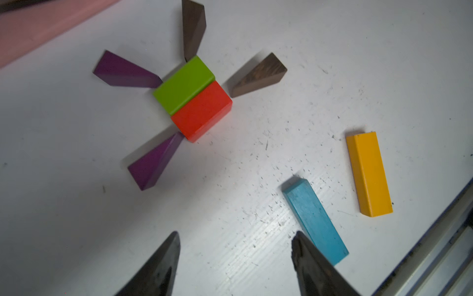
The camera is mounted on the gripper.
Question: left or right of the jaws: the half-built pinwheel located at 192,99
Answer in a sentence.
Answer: The lateral correction needed for the half-built pinwheel located at 192,99 is to the left.

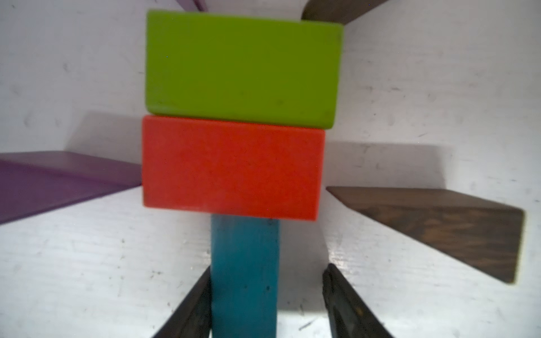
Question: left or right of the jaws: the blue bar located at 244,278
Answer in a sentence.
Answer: The lateral correction needed for the blue bar located at 244,278 is to the left.

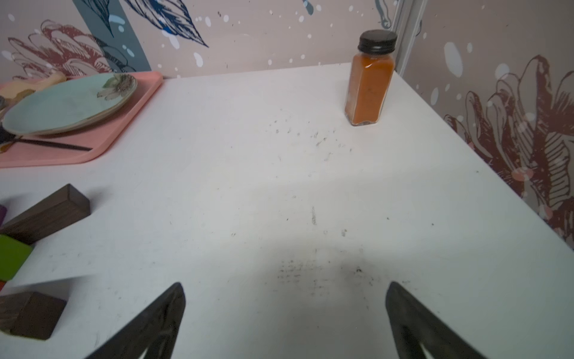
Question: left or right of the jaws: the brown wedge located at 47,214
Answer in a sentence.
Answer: The lateral correction needed for the brown wedge located at 47,214 is to the left.

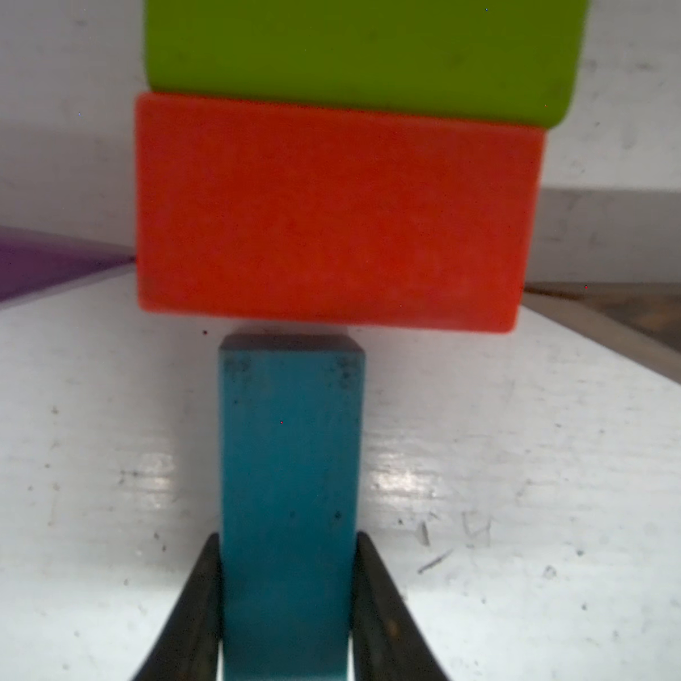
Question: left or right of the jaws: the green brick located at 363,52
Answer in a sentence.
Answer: The lateral correction needed for the green brick located at 363,52 is to the right.

